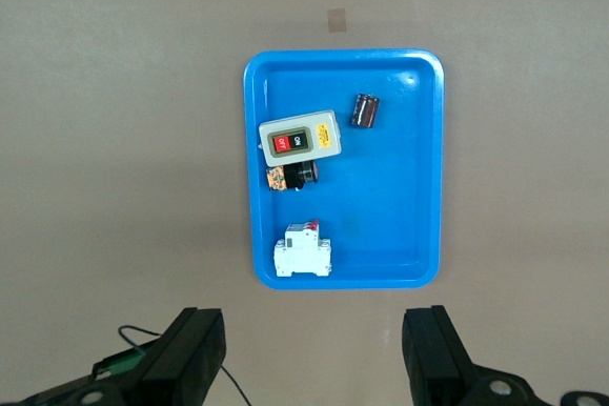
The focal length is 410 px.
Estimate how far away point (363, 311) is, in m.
0.621
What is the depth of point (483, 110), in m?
0.564
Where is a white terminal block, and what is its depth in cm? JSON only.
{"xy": [305, 254], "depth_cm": 56.6}
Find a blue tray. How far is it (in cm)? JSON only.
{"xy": [374, 201], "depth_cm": 58.7}
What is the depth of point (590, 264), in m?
0.604
